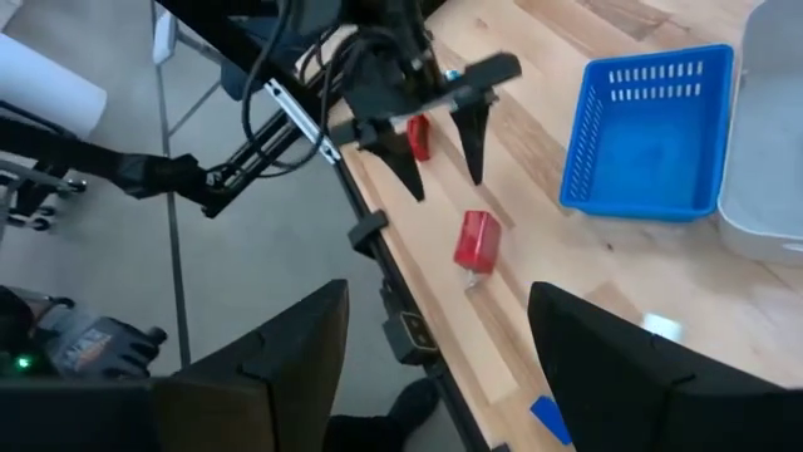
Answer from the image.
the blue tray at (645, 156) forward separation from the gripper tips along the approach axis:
295 mm
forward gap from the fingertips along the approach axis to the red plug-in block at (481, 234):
285 mm
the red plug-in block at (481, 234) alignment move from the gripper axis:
right: 68 mm, down: 93 mm
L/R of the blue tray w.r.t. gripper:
right
